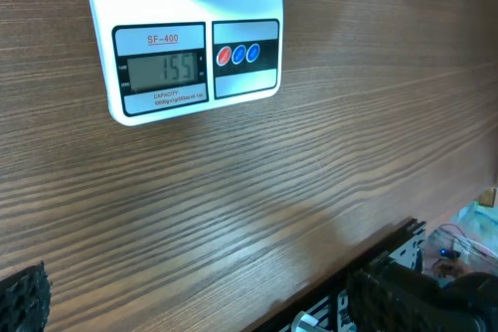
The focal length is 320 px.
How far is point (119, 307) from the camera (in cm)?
25.3
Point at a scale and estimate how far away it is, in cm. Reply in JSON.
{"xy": [191, 45], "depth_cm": 22.0}
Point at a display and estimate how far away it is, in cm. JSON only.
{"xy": [158, 72], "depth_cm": 21.2}
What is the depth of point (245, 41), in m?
0.245
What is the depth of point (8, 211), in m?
0.196
